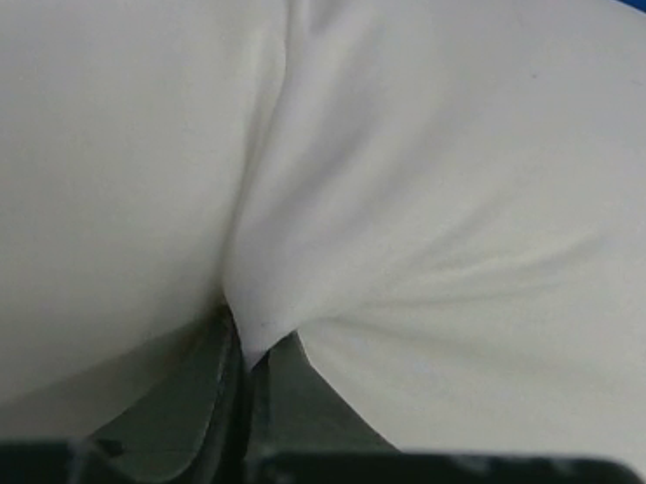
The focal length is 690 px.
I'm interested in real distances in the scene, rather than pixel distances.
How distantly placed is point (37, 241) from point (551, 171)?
0.147m

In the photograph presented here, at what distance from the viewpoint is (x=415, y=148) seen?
190 millimetres

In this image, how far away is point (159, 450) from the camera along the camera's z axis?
0.072 meters

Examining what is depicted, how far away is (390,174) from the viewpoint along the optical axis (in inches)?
7.26

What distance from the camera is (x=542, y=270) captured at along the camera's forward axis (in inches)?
7.99

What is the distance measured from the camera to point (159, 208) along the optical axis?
0.567 feet

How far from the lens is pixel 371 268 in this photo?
0.576ft

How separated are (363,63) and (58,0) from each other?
0.277 feet

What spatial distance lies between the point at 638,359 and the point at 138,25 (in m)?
0.175

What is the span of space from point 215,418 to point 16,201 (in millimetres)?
113

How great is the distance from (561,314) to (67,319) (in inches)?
5.46

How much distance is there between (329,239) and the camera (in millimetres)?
171

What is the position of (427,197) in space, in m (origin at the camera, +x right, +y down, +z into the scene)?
(0.028, -0.012, 0.188)

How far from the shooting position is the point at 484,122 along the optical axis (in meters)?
0.202

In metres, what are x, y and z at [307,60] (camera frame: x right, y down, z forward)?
(-0.004, -0.050, 0.188)

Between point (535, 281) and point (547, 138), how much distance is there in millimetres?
44

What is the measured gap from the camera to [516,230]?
201mm

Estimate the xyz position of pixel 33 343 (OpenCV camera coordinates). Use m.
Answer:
(-0.074, 0.026, 0.172)
